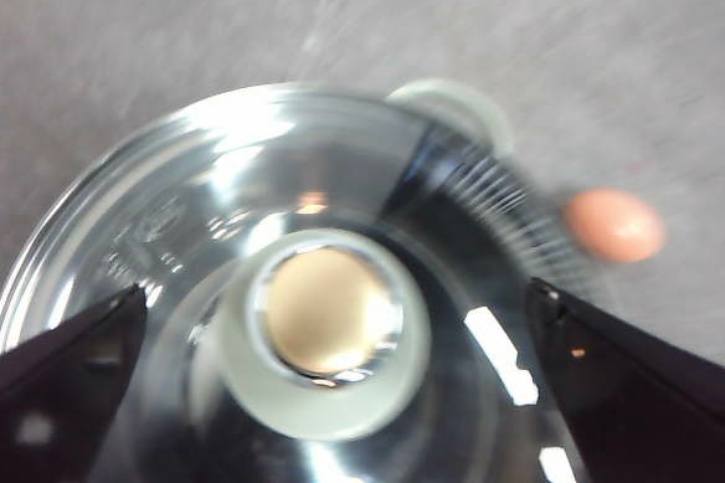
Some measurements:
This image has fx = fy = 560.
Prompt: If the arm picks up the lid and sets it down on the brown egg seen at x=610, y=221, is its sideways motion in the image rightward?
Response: yes

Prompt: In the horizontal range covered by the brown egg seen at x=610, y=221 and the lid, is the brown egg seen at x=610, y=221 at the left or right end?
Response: right

